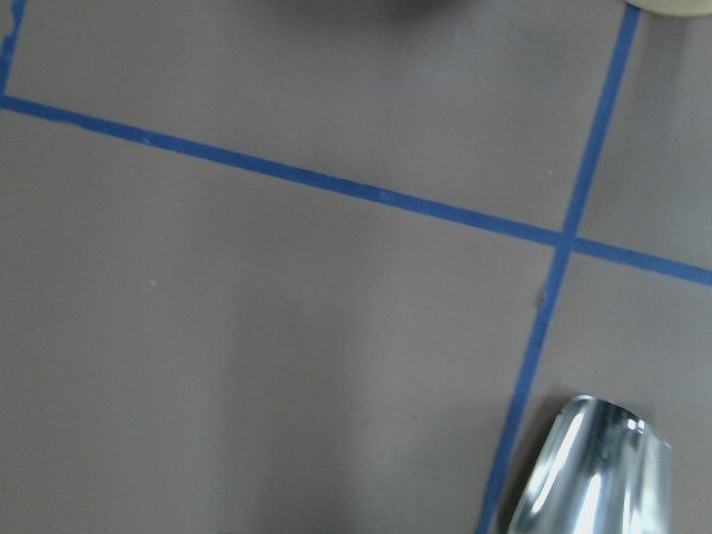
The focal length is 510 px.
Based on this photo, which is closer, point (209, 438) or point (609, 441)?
point (609, 441)

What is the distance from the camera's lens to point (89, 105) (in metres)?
0.351

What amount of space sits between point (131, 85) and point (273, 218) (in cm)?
13.2

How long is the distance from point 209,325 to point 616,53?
0.322 m

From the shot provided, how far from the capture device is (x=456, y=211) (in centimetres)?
34.0

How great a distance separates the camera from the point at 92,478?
35.7 centimetres

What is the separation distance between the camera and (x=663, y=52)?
0.331m

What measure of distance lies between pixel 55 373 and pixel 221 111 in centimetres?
21.5

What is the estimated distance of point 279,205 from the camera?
34.6 centimetres

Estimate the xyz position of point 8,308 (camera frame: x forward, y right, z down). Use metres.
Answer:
(0.357, -0.243, 0.030)

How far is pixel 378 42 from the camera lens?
34.0 centimetres

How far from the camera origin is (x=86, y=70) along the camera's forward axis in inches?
13.78

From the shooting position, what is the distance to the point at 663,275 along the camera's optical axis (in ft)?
1.097

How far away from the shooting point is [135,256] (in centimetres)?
35.2

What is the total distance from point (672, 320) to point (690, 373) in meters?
0.036

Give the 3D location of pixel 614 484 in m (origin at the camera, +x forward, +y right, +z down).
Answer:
(0.322, 0.161, 0.138)

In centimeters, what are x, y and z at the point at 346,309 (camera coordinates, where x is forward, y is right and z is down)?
(34.5, -0.7, 3.0)

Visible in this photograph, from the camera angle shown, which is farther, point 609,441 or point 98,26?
point 98,26

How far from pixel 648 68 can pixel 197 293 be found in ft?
1.087

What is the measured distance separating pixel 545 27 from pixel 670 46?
8.1 centimetres
